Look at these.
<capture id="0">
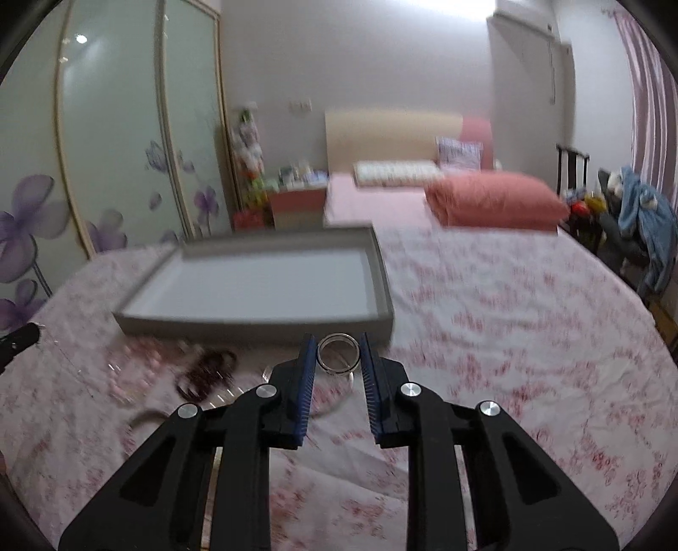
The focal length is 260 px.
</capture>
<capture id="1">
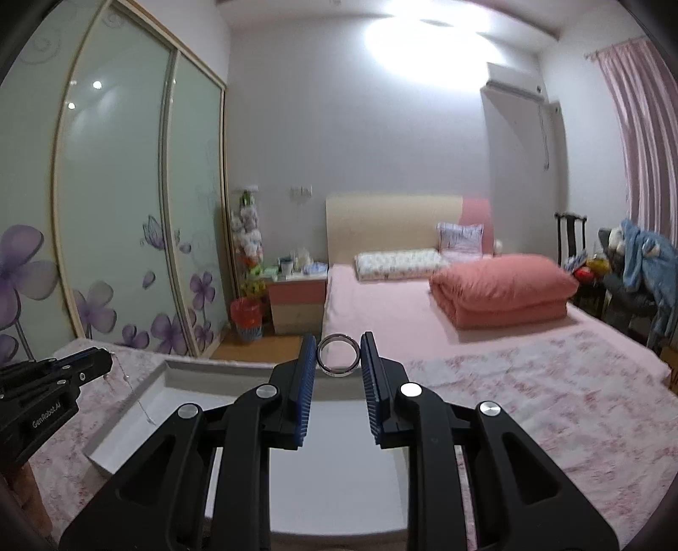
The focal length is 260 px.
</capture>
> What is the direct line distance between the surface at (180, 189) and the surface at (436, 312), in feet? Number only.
6
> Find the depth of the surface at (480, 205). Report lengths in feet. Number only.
7
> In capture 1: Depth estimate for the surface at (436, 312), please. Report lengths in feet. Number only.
4
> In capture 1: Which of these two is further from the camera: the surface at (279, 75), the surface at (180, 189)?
surface at (279, 75)
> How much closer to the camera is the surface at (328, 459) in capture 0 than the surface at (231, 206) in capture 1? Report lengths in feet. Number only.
6
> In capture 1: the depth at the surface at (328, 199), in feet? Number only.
7
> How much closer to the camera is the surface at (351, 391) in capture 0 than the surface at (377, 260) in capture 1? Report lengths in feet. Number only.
6
